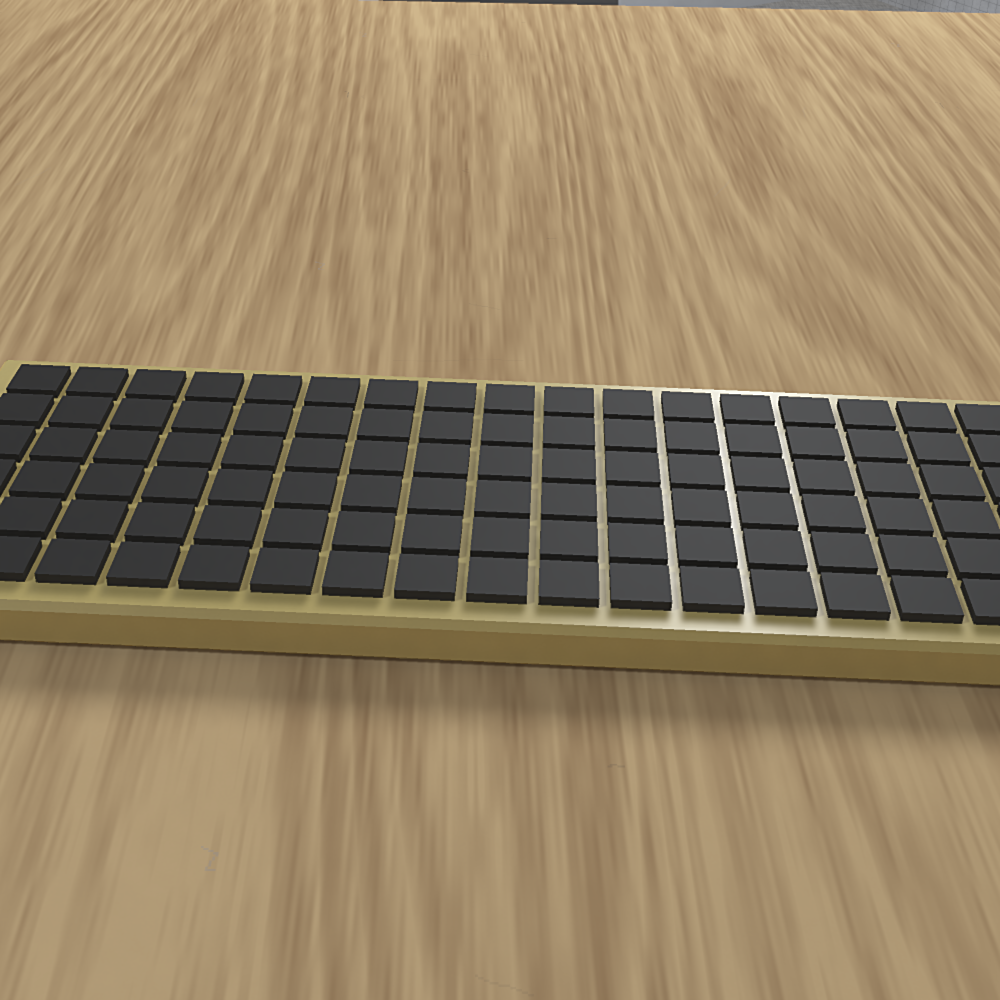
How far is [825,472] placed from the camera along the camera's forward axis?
0.435 m

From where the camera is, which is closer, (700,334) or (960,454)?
(960,454)

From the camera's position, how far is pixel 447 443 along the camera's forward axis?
446 mm

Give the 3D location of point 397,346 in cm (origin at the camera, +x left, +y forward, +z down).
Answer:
(3.7, 52.9, -5.6)

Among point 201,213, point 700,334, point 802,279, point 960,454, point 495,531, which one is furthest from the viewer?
point 201,213

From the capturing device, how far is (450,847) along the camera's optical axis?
0.332 m

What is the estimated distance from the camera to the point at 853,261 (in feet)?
1.969

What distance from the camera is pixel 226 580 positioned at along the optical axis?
38.4cm

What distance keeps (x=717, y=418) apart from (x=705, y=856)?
0.173 m

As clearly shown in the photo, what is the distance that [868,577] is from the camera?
1.288ft

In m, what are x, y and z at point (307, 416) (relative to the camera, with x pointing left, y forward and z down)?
(0.060, 0.454, -0.026)

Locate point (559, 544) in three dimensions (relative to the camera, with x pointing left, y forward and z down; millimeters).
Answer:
(-16, 401, 12)

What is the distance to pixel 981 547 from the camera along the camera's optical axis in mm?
405

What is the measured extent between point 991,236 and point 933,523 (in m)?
0.253

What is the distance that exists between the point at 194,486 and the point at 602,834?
16.1 centimetres

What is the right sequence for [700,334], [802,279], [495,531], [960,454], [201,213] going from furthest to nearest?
[201,213], [802,279], [700,334], [960,454], [495,531]

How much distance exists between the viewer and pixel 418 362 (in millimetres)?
520

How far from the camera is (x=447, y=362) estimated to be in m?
0.520

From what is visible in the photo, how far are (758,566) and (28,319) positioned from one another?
295 millimetres

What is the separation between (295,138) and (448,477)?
0.327m

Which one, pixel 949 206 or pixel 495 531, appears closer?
pixel 495 531

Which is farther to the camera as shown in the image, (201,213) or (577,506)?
(201,213)

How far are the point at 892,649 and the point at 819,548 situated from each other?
39 mm
